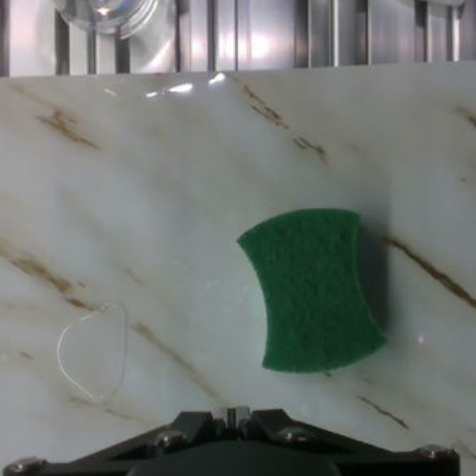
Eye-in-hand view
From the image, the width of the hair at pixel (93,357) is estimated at 0.045 m.
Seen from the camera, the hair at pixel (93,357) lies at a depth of 0.423 m.
